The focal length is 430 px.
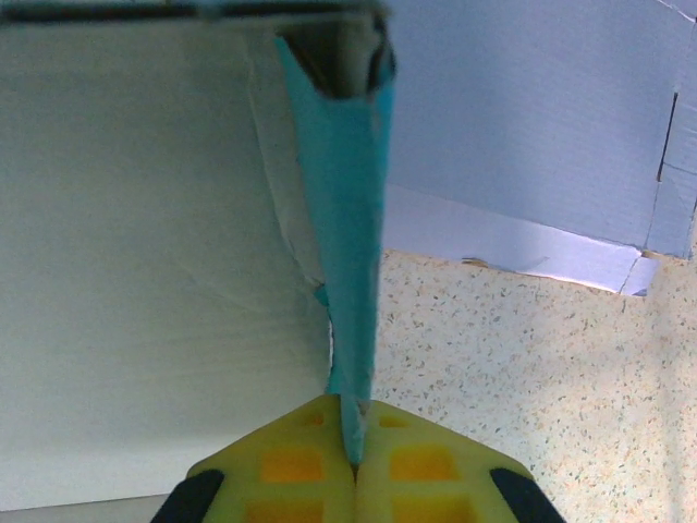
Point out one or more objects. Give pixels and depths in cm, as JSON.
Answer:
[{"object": "pale panel", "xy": [154, 274], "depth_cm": 14.8}, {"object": "flat blue-grey card sheet", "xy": [523, 109], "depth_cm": 20.2}]

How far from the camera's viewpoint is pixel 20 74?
13.0cm

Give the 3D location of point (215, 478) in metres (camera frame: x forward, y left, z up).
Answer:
(0.061, 0.020, -0.031)

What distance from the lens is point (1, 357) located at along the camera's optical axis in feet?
0.466

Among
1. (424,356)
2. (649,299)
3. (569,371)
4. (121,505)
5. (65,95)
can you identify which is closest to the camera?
(65,95)

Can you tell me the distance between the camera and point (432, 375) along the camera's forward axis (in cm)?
20.6

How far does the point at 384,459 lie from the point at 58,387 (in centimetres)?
13.5

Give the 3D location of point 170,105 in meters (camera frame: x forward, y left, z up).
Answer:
(0.138, 0.058, 0.052)

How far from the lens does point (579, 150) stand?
0.220 metres

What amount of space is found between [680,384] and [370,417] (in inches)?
11.57

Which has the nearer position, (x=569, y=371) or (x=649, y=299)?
(x=569, y=371)

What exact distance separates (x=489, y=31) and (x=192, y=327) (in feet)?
0.585

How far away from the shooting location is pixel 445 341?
0.680 feet

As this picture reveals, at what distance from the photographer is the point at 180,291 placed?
0.152 metres

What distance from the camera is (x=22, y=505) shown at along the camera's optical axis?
0.146 meters

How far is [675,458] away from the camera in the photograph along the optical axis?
0.913 ft

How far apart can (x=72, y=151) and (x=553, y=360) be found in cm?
24.2

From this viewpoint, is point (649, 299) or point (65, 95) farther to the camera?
point (649, 299)
